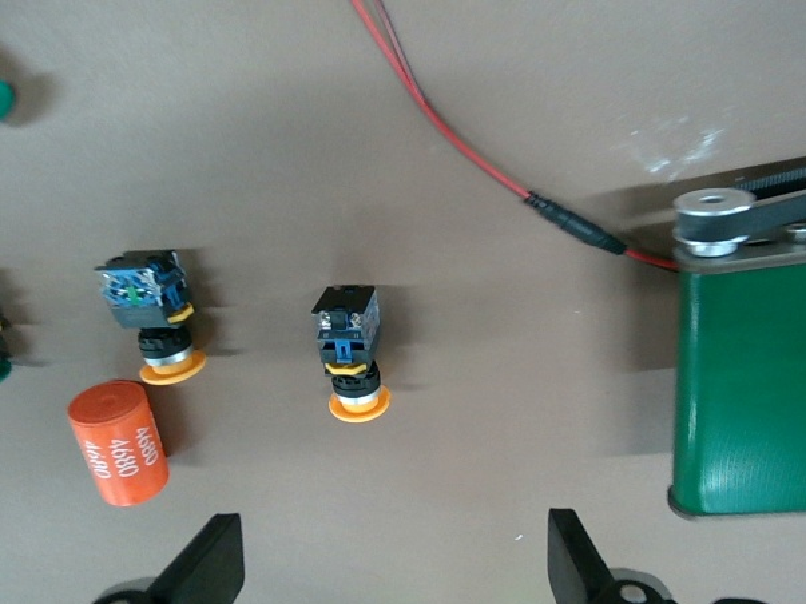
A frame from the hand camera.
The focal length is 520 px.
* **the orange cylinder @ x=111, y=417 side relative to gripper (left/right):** Left
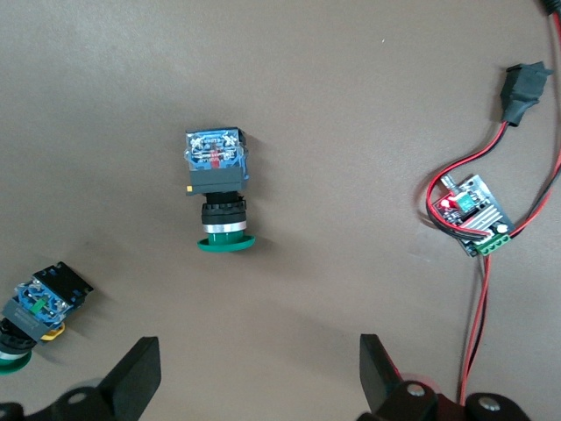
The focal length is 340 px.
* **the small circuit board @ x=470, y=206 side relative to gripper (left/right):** Right
